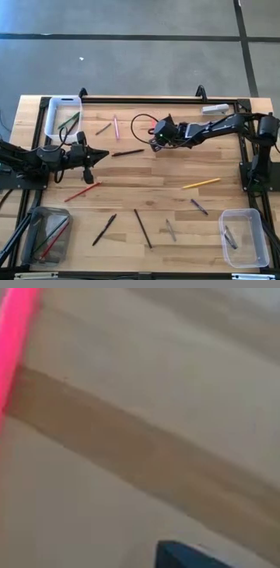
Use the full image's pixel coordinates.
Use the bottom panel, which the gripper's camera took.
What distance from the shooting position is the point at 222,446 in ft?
0.462

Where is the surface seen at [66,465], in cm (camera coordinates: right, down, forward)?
(-1.7, 0.9, 13.0)

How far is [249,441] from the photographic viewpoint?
14.3cm

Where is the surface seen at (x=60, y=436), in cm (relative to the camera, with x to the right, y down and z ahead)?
(-1.9, 0.2, 13.2)

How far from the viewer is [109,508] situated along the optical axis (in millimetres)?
129

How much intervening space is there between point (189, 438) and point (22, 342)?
0.154ft

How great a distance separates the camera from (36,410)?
0.437ft

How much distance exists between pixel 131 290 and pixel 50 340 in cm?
2.6

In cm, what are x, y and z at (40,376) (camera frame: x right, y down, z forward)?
(-2.5, -1.3, 13.6)

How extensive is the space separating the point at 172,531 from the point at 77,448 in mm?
28

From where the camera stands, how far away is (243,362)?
15.0 cm

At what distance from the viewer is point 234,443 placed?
0.465 feet

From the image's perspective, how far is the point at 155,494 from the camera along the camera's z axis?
0.435 ft

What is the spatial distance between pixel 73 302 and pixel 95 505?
0.175 ft

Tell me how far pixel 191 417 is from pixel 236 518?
0.085ft

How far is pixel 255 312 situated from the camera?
15.6 cm

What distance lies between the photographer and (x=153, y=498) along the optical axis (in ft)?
0.434
